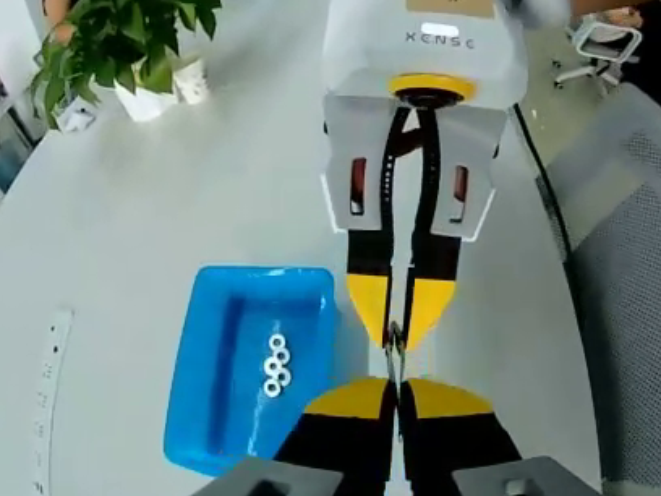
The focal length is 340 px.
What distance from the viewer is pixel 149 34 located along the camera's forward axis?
405mm

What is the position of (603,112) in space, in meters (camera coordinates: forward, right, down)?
(0.239, 0.265, -0.134)

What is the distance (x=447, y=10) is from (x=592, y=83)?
240.9 centimetres

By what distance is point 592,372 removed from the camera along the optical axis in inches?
9.30

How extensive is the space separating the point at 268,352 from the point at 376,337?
144 millimetres

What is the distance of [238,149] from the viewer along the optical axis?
1.476 feet

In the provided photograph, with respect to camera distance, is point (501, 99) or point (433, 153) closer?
point (501, 99)

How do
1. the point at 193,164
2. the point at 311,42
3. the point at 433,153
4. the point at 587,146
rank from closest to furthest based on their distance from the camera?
the point at 433,153, the point at 587,146, the point at 193,164, the point at 311,42

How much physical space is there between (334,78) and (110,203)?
1.609 ft

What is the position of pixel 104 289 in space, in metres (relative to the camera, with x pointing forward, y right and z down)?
(0.361, -0.288, 0.055)

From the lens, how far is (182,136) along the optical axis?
0.503 m

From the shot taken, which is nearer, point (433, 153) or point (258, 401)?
point (433, 153)

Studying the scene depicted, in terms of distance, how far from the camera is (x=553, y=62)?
1737mm

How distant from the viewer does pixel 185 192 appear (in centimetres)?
42.4

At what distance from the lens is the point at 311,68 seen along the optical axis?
55.2 centimetres

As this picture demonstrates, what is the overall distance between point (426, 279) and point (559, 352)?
0.179 metres

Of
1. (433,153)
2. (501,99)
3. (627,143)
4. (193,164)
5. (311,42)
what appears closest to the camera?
(501,99)

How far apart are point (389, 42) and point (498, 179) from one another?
1.045 ft

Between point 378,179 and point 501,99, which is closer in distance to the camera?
point 501,99

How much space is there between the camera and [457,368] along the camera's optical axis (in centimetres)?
24.9

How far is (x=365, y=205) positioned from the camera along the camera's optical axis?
15.7cm

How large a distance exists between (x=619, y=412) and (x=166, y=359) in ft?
1.382

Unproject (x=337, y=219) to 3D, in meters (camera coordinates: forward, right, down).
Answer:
(0.161, 0.003, -0.013)
